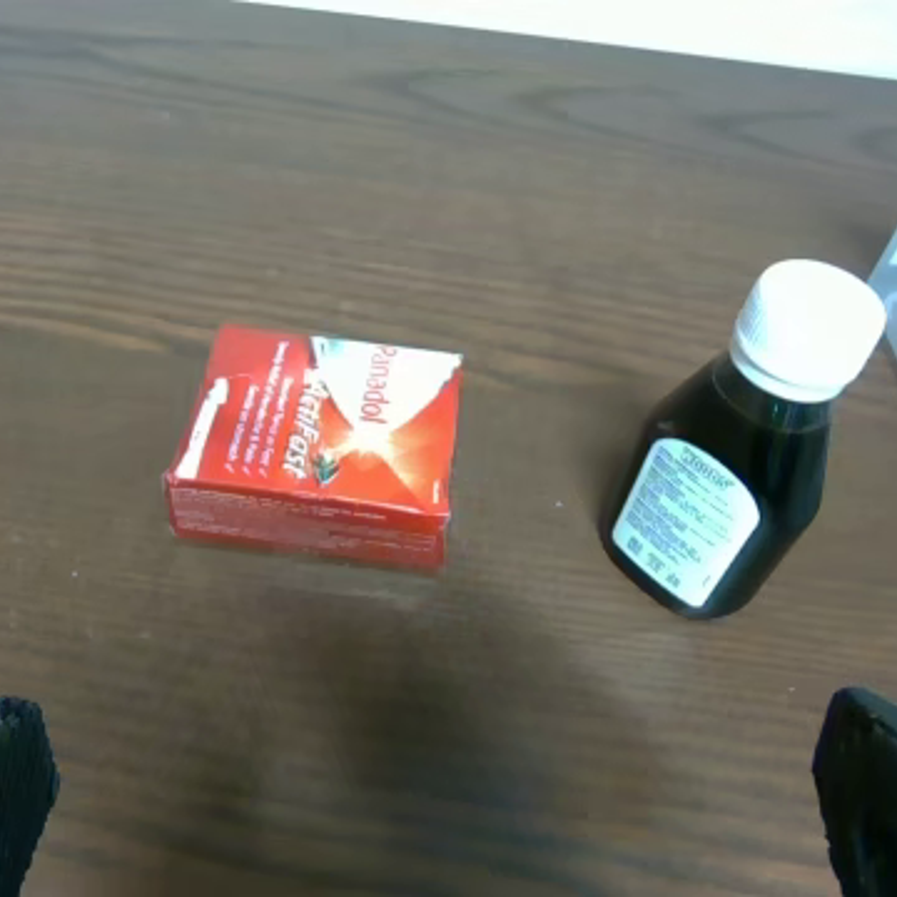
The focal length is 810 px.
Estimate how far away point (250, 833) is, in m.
0.203
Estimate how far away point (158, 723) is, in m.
0.219
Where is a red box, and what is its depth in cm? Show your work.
Location: (312, 472)
Opposite edges: (191, 429), (448, 462)
Size in pixels = √((448 - 191)² + (462 - 429)²) = 259 px
Actual size ≈ 7.9 cm
Distance = focal length × actual size / size in pixels = 810 × 7.9 / 259 = 24.7 cm
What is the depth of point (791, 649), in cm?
25.1
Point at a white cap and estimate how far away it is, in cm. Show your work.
Location: (811, 325)
Opposite edges: (775, 394), (838, 269)
Size in pixels = √((838 - 775)² + (394 - 269)²) = 140 px
Actual size ≈ 3.3 cm
Distance = focal length × actual size / size in pixels = 810 × 3.3 / 140 = 19.1 cm
